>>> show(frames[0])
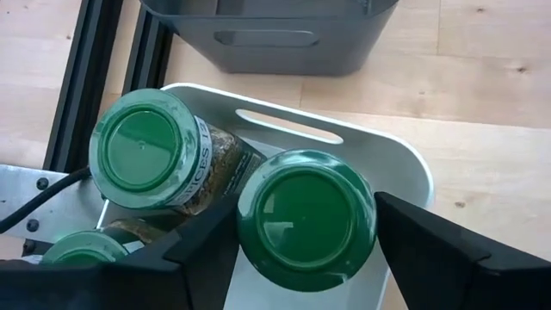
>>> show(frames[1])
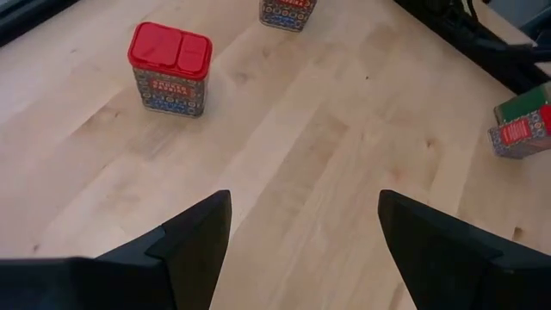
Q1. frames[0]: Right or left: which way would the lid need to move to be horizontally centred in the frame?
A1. right

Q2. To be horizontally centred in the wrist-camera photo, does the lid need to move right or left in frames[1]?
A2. right

